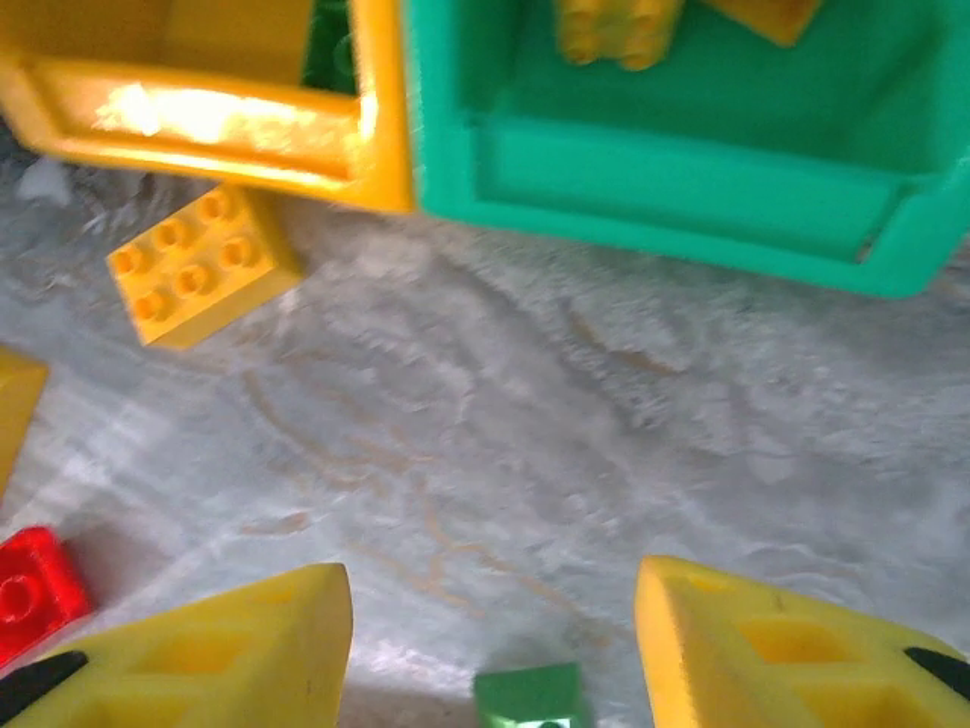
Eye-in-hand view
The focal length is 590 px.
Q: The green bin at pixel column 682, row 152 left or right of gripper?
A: right
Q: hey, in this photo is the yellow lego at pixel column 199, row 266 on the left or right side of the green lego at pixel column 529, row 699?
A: left
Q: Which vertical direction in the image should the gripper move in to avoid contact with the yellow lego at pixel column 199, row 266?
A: down
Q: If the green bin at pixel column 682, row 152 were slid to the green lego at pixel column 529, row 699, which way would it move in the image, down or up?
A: down
